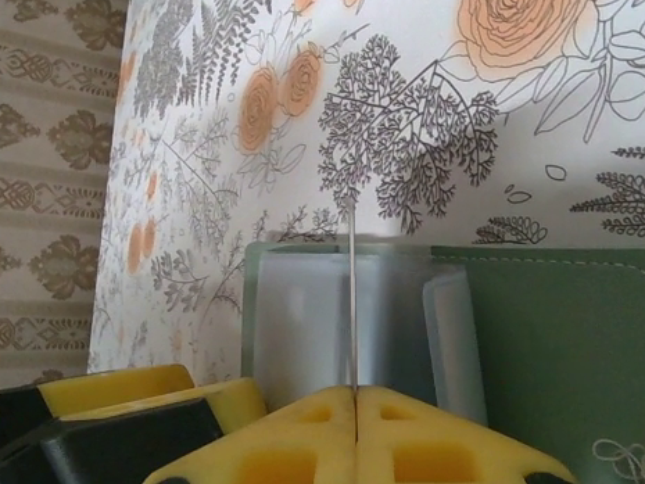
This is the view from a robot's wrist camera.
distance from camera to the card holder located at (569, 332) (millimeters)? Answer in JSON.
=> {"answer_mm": 101}
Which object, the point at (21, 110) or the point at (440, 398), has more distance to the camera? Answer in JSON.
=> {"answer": "point at (21, 110)"}
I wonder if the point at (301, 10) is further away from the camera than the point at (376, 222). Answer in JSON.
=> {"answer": true}
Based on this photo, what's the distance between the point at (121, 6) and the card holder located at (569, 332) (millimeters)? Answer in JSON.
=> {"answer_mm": 678}
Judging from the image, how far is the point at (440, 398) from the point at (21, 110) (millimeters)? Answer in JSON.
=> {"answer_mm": 605}
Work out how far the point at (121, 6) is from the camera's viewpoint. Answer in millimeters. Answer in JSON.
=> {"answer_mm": 638}
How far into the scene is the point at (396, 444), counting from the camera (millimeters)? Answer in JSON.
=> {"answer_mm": 72}
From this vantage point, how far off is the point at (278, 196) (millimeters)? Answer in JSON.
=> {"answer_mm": 219}
